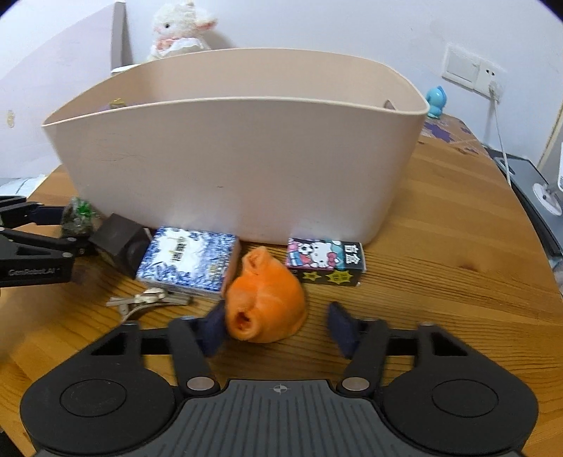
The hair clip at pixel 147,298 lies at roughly 15.0 cm from the camera.
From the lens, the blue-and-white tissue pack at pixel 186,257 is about 16.4 cm away.
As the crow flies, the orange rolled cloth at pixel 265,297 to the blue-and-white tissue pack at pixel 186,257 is 6.4 cm.
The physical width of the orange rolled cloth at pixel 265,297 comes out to 4.3 cm.
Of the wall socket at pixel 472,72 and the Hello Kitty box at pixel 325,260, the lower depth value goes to the Hello Kitty box.
